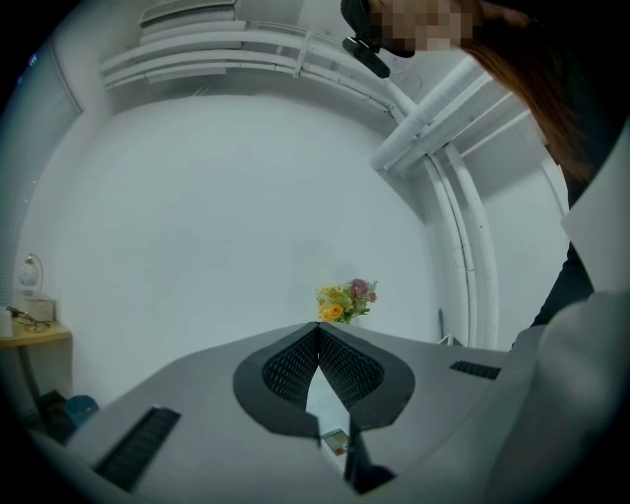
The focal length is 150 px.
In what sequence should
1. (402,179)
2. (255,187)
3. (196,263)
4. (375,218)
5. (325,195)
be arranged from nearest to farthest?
(196,263) < (255,187) < (325,195) < (375,218) < (402,179)

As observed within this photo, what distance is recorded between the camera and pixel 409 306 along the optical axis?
852mm

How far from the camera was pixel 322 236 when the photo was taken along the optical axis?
0.752 m

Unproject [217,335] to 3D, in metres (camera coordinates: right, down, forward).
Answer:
(-0.397, 0.341, 0.488)

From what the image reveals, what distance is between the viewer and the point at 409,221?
104.9 centimetres

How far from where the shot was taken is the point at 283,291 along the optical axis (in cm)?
62.5

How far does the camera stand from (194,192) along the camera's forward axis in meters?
0.583

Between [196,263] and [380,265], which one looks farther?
[380,265]

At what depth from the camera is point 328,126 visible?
3.369 ft

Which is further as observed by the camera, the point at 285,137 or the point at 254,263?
the point at 285,137

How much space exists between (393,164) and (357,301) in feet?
3.984

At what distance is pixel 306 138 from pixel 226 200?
718 mm

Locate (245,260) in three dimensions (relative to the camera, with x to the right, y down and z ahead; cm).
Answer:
(-30.0, 4.0, 60.2)

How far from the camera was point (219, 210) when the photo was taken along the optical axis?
23.98 inches

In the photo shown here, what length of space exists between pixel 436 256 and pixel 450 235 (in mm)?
357

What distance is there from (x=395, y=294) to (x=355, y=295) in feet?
1.665

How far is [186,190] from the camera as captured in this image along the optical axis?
0.570 meters

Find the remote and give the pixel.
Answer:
(335,443)
